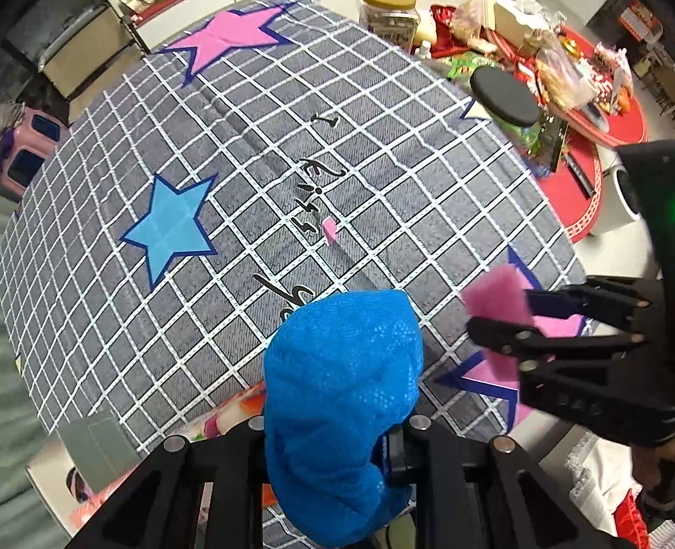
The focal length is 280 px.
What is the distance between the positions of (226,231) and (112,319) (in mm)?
172

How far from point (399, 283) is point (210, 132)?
0.262m

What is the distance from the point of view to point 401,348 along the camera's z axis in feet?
0.273

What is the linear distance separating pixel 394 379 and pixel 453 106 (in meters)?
0.326

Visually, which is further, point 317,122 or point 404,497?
point 317,122

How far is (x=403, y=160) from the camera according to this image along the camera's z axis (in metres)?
0.265

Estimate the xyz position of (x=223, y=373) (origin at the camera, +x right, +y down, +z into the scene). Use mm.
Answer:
(-107, 91, 237)

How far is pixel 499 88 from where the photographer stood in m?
0.274

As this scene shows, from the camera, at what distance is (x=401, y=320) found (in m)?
0.090

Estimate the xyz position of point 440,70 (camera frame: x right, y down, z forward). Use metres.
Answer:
(0.161, -0.328, 0.340)

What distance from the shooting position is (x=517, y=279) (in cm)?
16.0

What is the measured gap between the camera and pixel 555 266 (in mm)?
251

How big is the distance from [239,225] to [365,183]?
0.126 meters

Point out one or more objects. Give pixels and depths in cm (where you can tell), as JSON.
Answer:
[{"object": "yellow-lidded jar", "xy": [388, 11]}, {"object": "pink stool", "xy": [31, 145]}, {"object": "black lid", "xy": [505, 96], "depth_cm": 27.2}, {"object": "grey grid-patterned tablecloth", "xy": [390, 167], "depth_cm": 26.3}, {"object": "pink sponge", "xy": [496, 297], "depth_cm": 15.3}, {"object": "crumpled blue soft cloth", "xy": [344, 398], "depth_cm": 6.8}]

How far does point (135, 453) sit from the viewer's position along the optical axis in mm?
214

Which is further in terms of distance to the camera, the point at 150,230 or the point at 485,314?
the point at 150,230

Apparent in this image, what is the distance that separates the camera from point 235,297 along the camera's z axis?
0.808 feet
